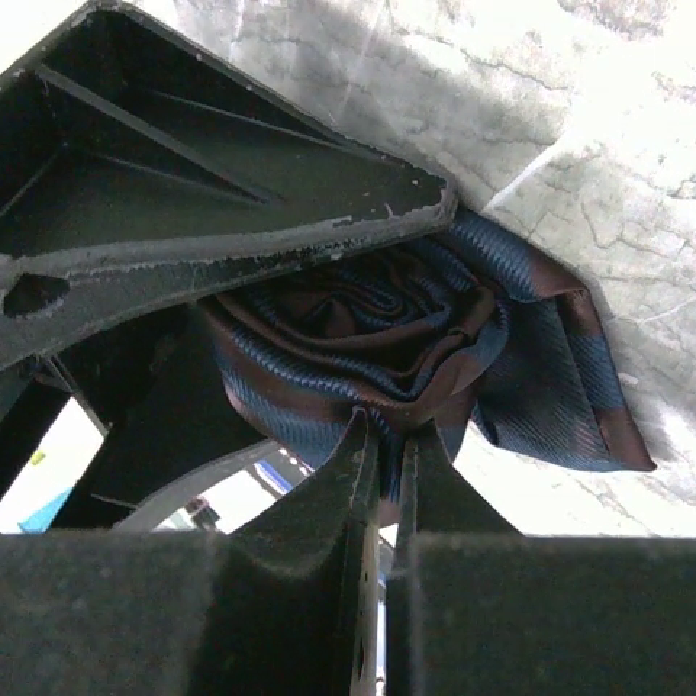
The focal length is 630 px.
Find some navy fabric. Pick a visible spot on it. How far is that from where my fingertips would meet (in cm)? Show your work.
Where the fingertips would meet: pixel (398, 424), depth ≈ 14.9 cm
Navy fabric: pixel (440, 329), depth ≈ 13.6 cm
Ahead = object depth - fingertip depth = 13.6 - 14.9 = -1.3 cm
Right of the fingertips ≈ 0.9 cm
Down from the fingertips ≈ -2.2 cm
Distance = √(ahead² + right² + down²) = √((-1.3)² + 0.9² + (-2.2)²) = 2.7 cm
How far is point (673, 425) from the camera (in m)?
0.139
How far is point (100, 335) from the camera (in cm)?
16.1
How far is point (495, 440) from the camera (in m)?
0.185
